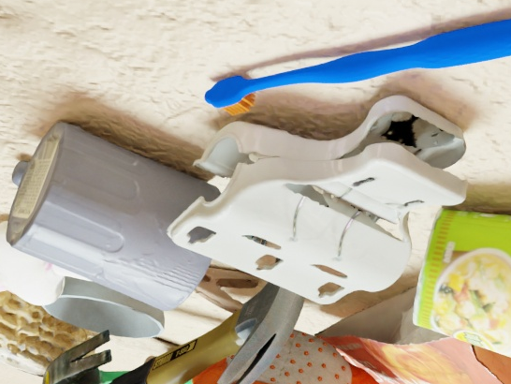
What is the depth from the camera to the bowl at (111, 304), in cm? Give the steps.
Opposite edges: (60, 294), (161, 332)
True size across the view ≈ 9.2 cm
Size in the image = sqrt((161 - 60)^2 + (332 - 294)^2) = 108 px
Focal length ≈ 860 px
Distance = focal length * true size / size in the image = 860 * 9.2 / 108 = 73.3 cm
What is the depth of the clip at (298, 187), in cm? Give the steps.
Opposite edges: (194, 202), (462, 202)
True size across the view ≈ 14.4 cm
Size in the image = 462 - 194 = 268 px
Distance = focal length * true size / size in the image = 860 * 14.4 / 268 = 46.2 cm
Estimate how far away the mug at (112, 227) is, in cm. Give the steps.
Opposite edges: (13, 177), (209, 260)
True size across the view ≈ 13.1 cm
Size in the image = sqrt((209 - 13)^2 + (260 - 177)^2) = 213 px
Distance = focal length * true size / size in the image = 860 * 13.1 / 213 = 52.9 cm
